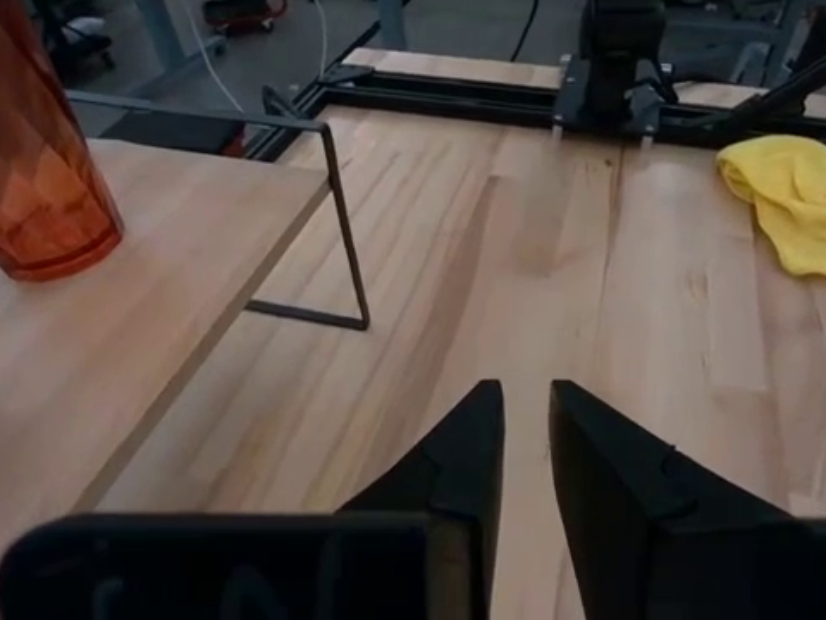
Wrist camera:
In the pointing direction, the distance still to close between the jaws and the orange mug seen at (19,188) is 16.1cm.
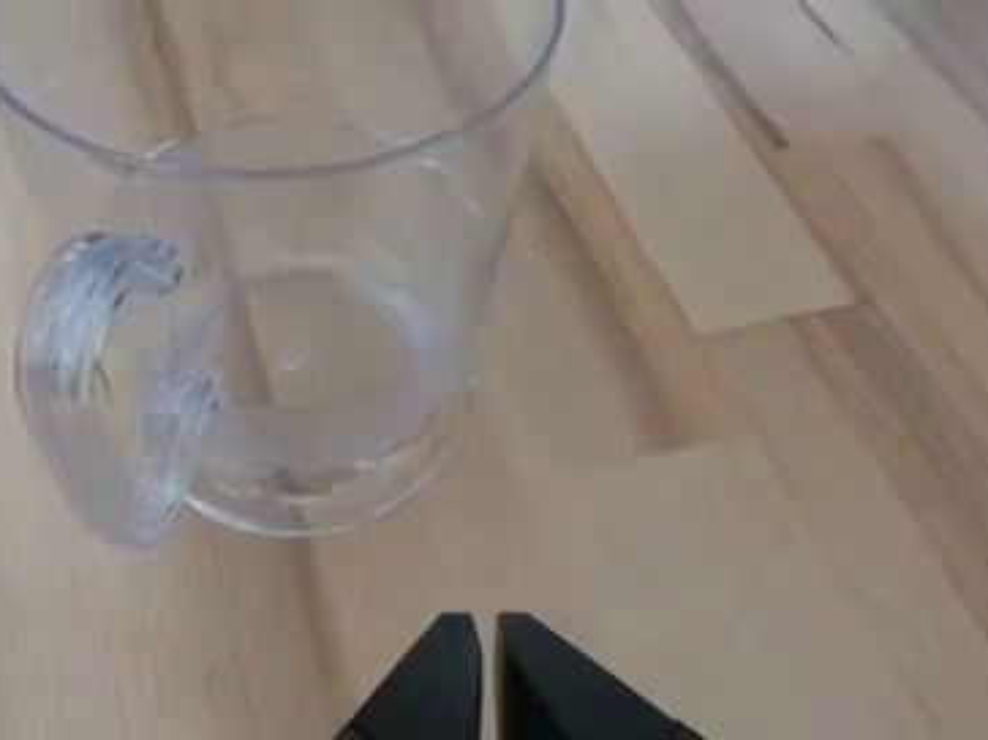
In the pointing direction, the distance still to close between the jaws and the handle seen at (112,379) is 7.8cm.
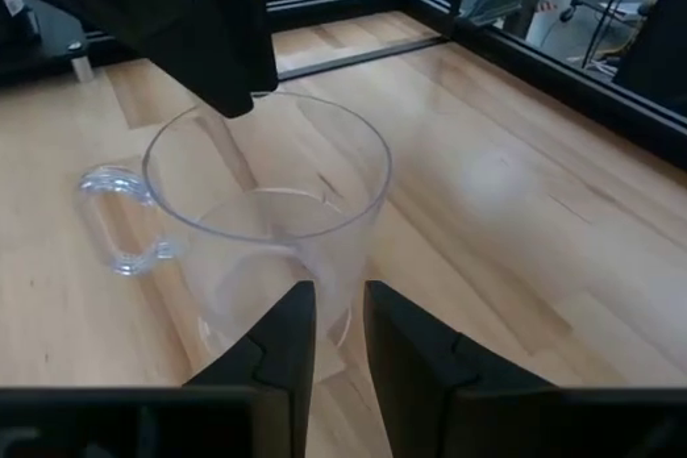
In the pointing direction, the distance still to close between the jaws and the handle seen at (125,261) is 8.7cm.
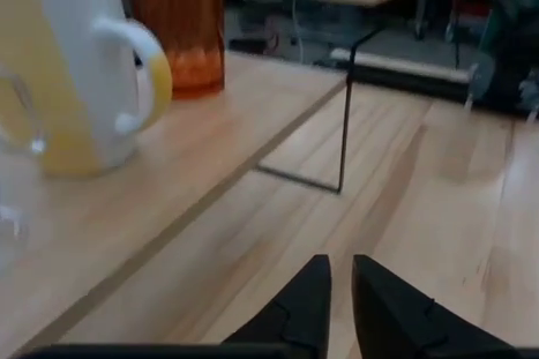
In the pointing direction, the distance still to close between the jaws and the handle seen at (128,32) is 10.3cm.
